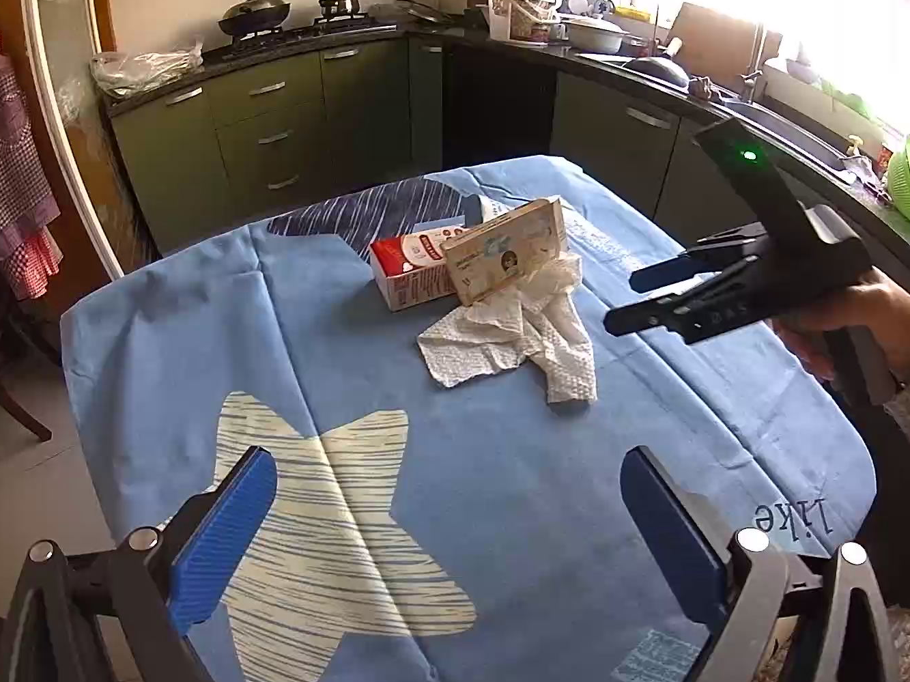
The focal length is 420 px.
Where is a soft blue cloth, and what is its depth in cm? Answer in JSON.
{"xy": [578, 647], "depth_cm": 17.5}
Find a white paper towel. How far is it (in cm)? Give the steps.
Pixel: (528, 321)
Edge pixels: (420, 348), (583, 326)
Span in the image = √((583 - 420)² + (348 - 326)²) = 164 px
True span ≈ 13.0 cm
Depth = focal length × true span / span in the image = 420 × 13.0 / 164 = 33.3 cm
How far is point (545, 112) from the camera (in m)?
1.083
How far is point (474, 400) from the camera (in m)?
0.291
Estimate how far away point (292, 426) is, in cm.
27.2
